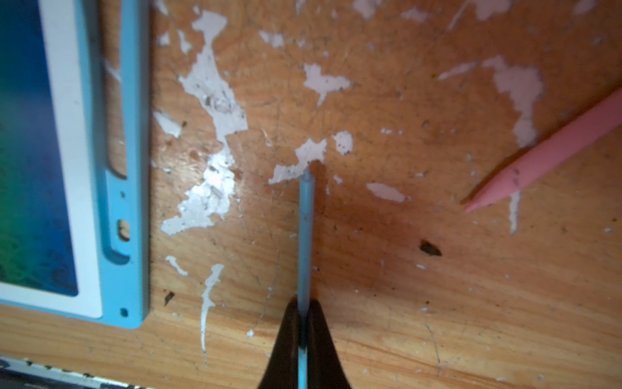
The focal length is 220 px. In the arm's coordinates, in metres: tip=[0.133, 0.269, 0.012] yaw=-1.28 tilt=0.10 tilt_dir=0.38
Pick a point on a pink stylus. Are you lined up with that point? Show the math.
Pink stylus: pixel (521, 169)
Going straight down, the gripper lands at: (306, 315)
Offset right in the image ≈ 0.070 m
Offset up in the image ≈ 0.063 m
Image right, in the arm's axes = (cos(yaw), sin(yaw)) = (cos(-1.28), sin(-1.28)) = (0.287, -0.958)
Image up, in the arm's axes = (-sin(yaw), cos(yaw)) = (0.958, 0.287)
Move = offset right × image right + offset up × image up = 0.070 × (0.287, -0.958) + 0.063 × (0.958, 0.287) = (0.080, -0.049) m
Target = tip + move = (0.133, 0.269) + (0.080, -0.049) = (0.213, 0.220) m
Length of the move = √(0.080² + (-0.049)²) = 0.094 m
Lined up (within 0.02 m)? 0.094 ≥ 0.02, so no
